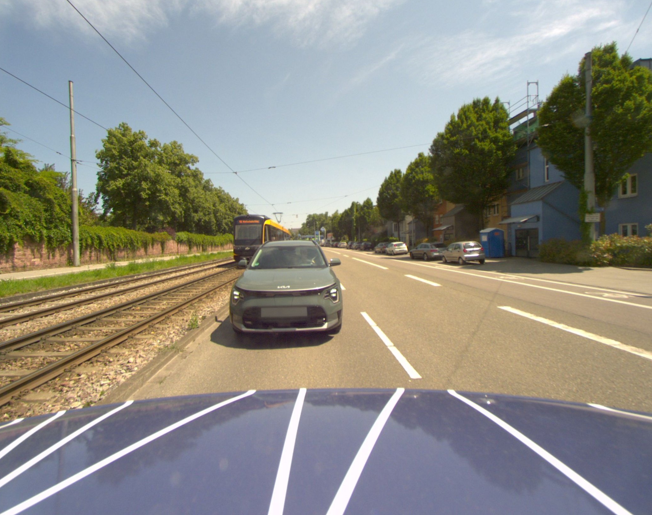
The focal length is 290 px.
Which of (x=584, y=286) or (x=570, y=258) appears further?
(x=570, y=258)

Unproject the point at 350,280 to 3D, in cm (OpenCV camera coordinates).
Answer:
(98, 93, 1231)

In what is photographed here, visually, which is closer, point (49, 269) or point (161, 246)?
point (49, 269)

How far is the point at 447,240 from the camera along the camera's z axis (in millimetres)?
29567

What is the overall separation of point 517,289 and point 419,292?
353cm

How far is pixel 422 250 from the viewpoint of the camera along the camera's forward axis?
25.4 meters

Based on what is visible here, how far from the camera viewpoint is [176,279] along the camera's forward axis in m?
13.0

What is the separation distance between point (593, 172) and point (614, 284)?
25.5 ft

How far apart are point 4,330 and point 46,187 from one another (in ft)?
46.3

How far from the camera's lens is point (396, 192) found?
149 feet

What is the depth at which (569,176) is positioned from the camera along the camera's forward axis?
1701 cm

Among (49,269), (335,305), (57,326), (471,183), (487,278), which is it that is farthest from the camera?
(471,183)

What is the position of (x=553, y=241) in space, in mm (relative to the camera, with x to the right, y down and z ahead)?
(12800, -961, 17501)

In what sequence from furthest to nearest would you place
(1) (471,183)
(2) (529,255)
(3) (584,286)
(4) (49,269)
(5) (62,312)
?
(1) (471,183) → (2) (529,255) → (4) (49,269) → (3) (584,286) → (5) (62,312)

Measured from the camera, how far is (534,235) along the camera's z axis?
22.5 metres

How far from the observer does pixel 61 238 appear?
638 inches

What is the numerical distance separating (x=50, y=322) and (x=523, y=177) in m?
30.6

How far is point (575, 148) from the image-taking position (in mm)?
16375

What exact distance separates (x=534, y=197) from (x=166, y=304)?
2349 centimetres

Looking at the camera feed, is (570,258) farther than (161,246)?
No

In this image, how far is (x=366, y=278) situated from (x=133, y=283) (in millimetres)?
10097

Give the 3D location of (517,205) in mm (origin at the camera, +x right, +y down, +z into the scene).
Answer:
(13808, -3814, 22137)

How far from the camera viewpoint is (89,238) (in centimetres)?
1828
